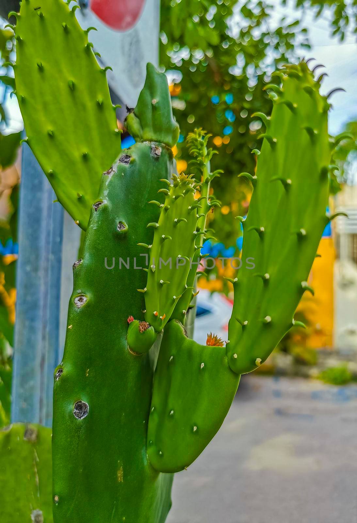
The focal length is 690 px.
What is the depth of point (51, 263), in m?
0.607
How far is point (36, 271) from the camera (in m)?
0.603
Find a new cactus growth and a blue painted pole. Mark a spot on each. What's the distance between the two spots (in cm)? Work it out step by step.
New cactus growth: at (171, 249), depth ≈ 44.0 cm
Blue painted pole: at (36, 295), depth ≈ 60.1 cm
Offset across the image ≈ 12.4 cm
Depth offset = 60.1 - 44.0 = 16.1 cm
Total distance = √(offset across the image² + depth offset²) = √(12.4² + 16.1²) = 20.3 cm
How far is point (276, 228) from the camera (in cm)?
41.7
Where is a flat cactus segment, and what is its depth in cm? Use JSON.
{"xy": [281, 222], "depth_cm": 41.5}
